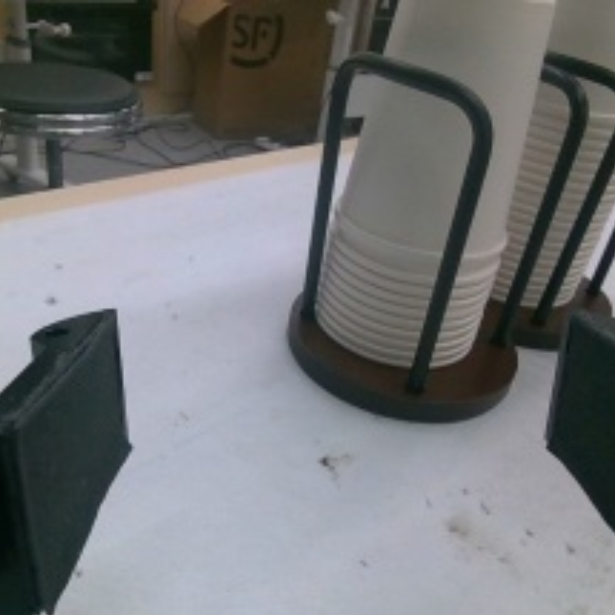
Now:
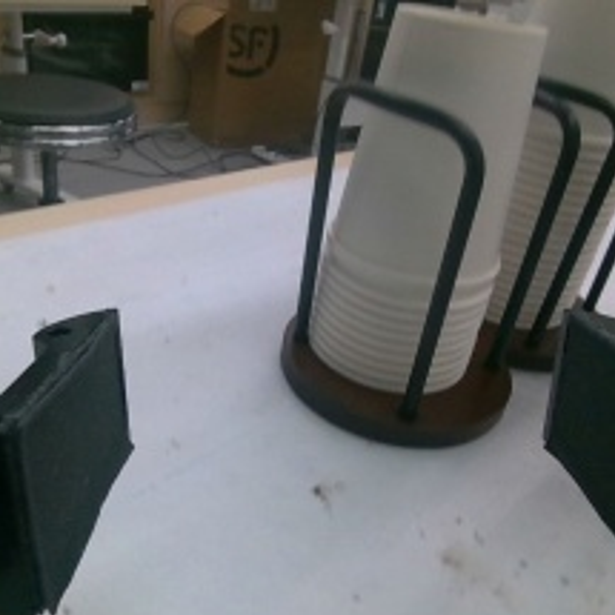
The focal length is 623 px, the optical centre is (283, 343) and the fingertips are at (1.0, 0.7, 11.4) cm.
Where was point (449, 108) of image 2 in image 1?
[457, 77]
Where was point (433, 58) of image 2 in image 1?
[443, 28]
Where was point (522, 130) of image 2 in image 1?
[529, 105]
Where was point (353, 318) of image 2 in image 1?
[360, 293]
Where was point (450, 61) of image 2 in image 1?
[459, 32]
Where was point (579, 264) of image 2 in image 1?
[585, 243]
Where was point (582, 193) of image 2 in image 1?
[588, 170]
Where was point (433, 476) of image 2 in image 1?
[439, 448]
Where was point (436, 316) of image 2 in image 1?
[442, 290]
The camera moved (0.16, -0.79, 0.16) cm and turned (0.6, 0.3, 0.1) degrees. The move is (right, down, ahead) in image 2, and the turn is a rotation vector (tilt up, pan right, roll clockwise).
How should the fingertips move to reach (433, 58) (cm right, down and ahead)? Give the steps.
Same point in image 1: (443, 28)
Lens distortion: small
Corrected for the turn = (443, 28) rotated by (-0.6, -0.3, -0.1) degrees = (438, 36)
Disparity in y = 36 - 58 = -22 px
Pixels from centre = 36 - 343 = -307 px
Depth = (focal length * move down - pixels from centre * move ahead) / disparity = (623 * (-0.79) - (-307) * 0.16) / (-22) = (-492.17 - (-49.12)) / (-22) = -443.05 / (-22) = 20.1 cm
Right of the camera = (x - centre x) * depth / focal length = (433 - 283) * 20.1 / 623 = 4.8 cm
Down from the camera = (y - centre y) * depth / focal length = (58 - 343) * 20.1 / 623 = -9.2 cm
From the fingertips = (right, down, depth) - fingertips = (4.8, -9.2, 20.1) - (1.0, 0.7, 11.4) = (3.8, -9.9, 8.7) cm
Would closing now pinch that exact spot? no
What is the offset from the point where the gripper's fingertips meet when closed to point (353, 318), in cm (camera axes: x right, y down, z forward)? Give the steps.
Same point in image 1: (360, 293)
Lens distortion: small
Corrected for the turn = (360, 293) rotated by (-0.6, -0.3, -0.1) degrees = (357, 299)
Disparity in y = 299 - 318 = -19 px
Pixels from centre = 299 - 343 = -44 px
Depth = (focal length * move down - pixels from centre * move ahead) / disparity = (623 * (-0.79) - (-44) * 0.16) / (-19) = (-492.17 - (-7.04)) / (-19) = -485.13 / (-19) = 25.5 cm
Right of the camera = (x - centre x) * depth / focal length = (353 - 283) * 25.5 / 623 = 2.9 cm
Down from the camera = (y - centre y) * depth / focal length = (318 - 343) * 25.5 / 623 = -1.0 cm
From the fingertips = (right, down, depth) - fingertips = (2.9, -1.0, 25.5) - (1.0, 0.7, 11.4) = (1.9, -1.7, 14.1) cm
Would closing now pinch that exact spot? no
